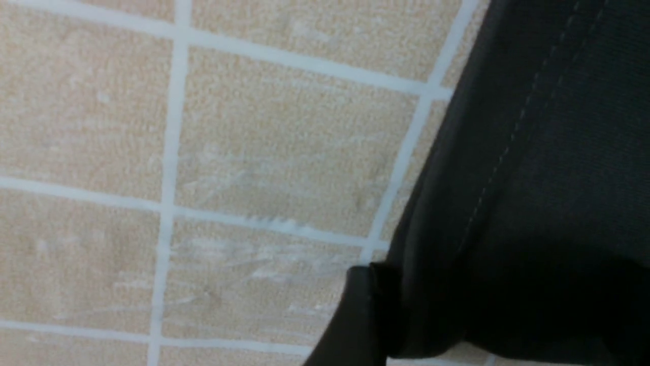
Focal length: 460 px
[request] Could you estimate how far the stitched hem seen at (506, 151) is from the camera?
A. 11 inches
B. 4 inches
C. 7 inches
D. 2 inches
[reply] B
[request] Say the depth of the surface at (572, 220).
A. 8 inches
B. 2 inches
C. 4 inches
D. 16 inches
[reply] C
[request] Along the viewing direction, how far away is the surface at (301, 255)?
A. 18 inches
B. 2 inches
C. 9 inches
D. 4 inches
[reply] D
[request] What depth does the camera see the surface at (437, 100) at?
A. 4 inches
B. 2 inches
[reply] A
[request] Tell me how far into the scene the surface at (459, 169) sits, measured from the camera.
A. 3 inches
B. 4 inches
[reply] B
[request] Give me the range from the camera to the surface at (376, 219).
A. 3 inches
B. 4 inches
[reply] B
